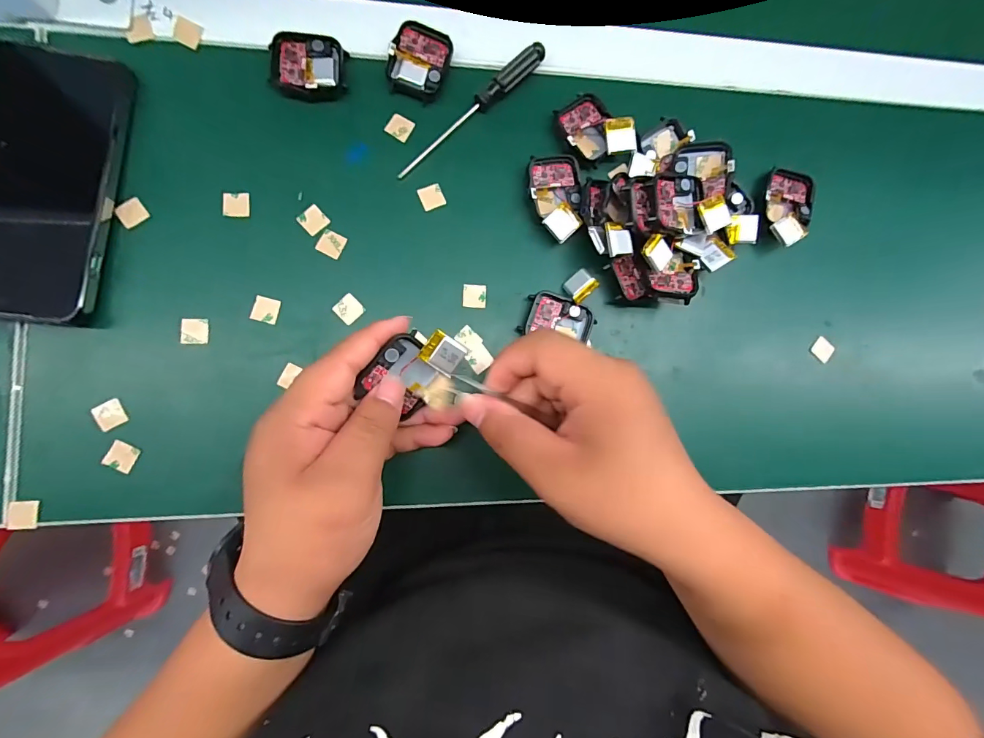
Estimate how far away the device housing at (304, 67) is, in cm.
27.2
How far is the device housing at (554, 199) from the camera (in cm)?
28.4
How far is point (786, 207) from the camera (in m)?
0.30
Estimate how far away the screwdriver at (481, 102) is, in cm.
28.5
